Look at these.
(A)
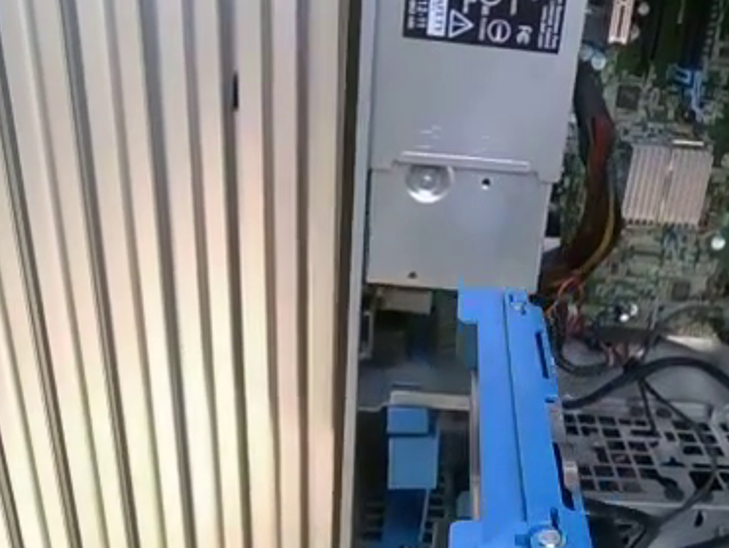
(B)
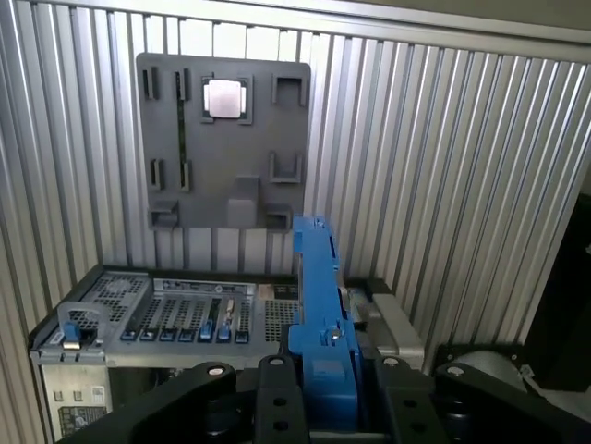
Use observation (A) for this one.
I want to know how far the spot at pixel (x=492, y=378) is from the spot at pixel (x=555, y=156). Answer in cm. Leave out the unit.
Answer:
10.0
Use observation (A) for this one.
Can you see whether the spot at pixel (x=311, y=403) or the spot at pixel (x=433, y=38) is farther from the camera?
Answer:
spot at pixel (x=311, y=403)
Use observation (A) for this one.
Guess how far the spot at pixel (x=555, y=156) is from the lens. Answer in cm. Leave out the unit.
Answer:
26.7
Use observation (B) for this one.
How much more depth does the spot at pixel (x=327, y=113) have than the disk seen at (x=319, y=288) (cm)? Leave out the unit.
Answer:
28.9
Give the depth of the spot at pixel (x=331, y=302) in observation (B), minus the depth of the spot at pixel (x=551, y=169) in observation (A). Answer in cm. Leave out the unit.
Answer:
-10.2
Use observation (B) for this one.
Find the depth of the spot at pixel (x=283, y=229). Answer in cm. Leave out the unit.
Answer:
47.8
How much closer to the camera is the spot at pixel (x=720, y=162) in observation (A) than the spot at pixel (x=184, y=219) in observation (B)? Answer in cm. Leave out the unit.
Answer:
8.6
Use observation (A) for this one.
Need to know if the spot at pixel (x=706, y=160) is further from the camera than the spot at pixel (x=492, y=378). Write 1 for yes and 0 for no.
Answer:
1
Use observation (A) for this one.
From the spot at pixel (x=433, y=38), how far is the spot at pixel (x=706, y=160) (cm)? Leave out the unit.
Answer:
21.3
